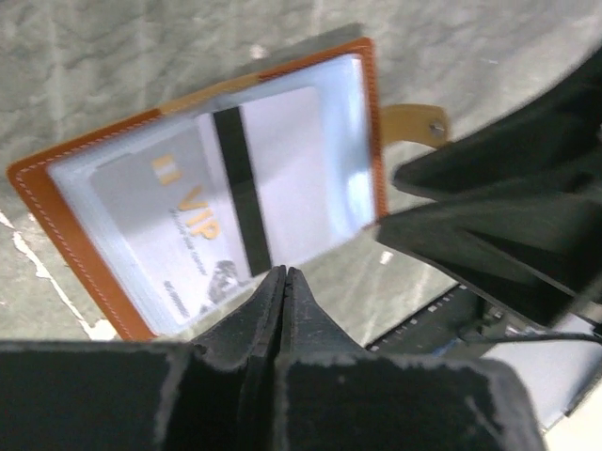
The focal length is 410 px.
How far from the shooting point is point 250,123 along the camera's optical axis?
16.8cm

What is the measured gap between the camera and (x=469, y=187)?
0.199 meters

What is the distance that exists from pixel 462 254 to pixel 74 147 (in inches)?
6.19

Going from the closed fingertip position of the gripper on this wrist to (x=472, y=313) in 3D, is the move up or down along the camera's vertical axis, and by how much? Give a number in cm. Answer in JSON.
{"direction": "down", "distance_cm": 6.4}

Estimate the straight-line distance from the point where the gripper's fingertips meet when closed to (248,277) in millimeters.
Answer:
59

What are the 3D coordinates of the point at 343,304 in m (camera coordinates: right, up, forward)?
(0.029, -0.054, 0.276)

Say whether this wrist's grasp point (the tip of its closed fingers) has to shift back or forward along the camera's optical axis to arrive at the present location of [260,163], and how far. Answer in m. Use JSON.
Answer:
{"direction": "forward", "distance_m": 0.028}

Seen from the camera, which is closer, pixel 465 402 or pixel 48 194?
pixel 465 402

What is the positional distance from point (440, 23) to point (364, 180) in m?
0.095

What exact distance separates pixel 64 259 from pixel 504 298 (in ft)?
0.586

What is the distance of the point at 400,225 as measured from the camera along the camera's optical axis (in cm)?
17.1

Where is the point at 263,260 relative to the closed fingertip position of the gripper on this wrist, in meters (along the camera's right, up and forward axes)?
(-0.014, 0.001, 0.053)

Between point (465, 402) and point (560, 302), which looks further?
point (560, 302)

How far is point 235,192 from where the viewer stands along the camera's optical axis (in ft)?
0.586

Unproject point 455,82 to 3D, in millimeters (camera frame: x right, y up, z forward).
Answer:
(93, 86, 241)

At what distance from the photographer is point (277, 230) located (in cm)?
19.8

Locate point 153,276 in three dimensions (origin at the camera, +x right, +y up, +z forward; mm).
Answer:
(-64, -22, 177)

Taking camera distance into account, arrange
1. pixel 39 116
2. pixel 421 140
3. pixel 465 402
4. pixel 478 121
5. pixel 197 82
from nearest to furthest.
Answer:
pixel 465 402, pixel 39 116, pixel 197 82, pixel 421 140, pixel 478 121

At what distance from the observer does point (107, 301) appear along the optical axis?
17.7cm

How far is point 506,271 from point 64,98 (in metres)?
0.182

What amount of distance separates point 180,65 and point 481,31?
17.7 centimetres

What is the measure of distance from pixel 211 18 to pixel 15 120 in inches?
3.15

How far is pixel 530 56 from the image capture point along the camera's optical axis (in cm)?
26.7

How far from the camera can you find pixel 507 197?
5.64 inches

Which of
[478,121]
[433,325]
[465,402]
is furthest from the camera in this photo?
[433,325]

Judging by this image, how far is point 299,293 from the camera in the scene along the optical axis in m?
0.113

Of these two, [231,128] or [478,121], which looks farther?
[478,121]
